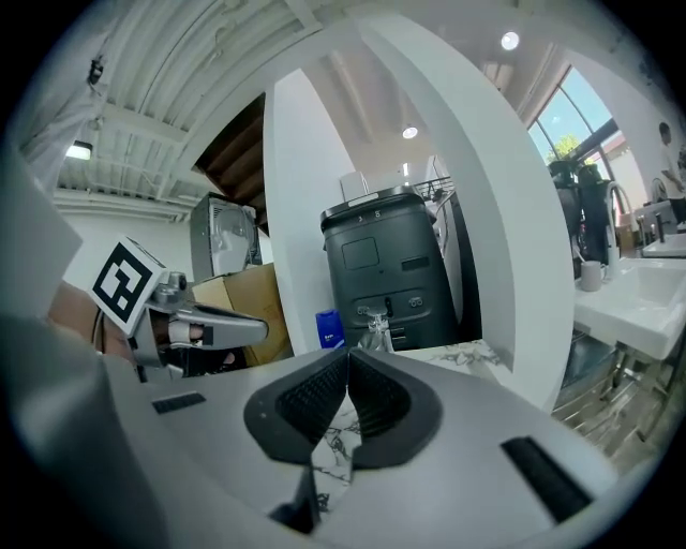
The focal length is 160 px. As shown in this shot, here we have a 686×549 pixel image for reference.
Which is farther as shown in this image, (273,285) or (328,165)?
(328,165)

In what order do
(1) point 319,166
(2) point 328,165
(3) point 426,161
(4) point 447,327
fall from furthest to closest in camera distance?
(3) point 426,161 → (2) point 328,165 → (1) point 319,166 → (4) point 447,327

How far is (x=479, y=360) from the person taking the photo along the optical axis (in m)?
0.247

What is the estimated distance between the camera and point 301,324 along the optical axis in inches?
29.73

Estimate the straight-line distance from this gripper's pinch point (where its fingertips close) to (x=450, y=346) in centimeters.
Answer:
34.7

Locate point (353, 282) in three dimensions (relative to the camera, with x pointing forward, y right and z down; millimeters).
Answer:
(725, 25, 52)

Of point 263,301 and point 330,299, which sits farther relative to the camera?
point 330,299

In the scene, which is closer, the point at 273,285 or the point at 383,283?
the point at 383,283

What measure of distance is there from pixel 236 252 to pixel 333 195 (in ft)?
3.572

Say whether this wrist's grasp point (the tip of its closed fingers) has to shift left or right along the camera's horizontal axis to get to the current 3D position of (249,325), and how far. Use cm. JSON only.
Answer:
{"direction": "left", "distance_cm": 9.7}

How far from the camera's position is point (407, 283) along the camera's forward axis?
64.7 centimetres

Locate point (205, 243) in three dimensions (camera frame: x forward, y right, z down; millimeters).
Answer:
(1160, -1269, -241)

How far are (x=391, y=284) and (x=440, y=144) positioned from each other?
583 mm

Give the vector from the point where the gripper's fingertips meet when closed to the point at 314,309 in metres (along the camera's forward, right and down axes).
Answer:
(0.768, -0.176, 0.160)

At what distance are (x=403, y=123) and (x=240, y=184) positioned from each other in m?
4.905

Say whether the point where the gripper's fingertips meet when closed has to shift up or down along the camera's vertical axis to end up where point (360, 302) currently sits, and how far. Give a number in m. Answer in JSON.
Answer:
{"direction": "down", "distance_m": 0.090}

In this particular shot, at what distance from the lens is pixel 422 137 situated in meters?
3.999

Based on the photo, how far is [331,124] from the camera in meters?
2.128

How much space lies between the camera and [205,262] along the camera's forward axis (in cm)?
117.2

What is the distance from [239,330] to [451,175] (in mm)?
712

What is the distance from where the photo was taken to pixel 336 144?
210.4 cm

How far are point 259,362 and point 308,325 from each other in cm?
29.7

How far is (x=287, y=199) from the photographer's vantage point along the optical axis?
82.6 centimetres

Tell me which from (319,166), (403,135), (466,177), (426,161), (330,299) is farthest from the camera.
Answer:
(426,161)

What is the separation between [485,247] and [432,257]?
0.258 meters

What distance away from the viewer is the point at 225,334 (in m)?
0.131

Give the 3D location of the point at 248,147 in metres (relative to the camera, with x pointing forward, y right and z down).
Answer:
(1.443, -1.165, -1.447)
